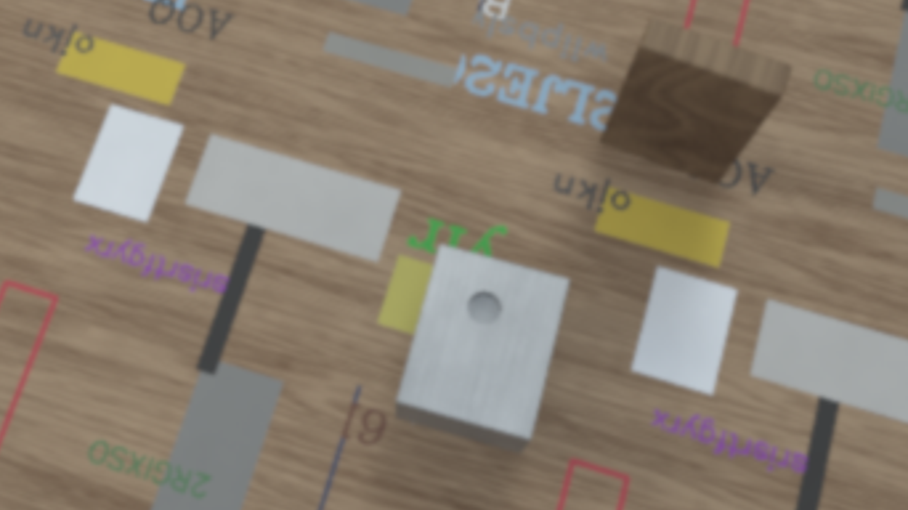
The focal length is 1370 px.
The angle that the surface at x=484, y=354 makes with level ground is 0°.
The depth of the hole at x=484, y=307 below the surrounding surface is 0.7 cm.
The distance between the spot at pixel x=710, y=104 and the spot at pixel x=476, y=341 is 13.8 cm.
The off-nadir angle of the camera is 15°.
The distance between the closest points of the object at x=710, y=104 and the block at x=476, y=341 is 8.0 cm.
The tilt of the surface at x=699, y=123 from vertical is 0°.
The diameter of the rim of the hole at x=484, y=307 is 1.4 cm.
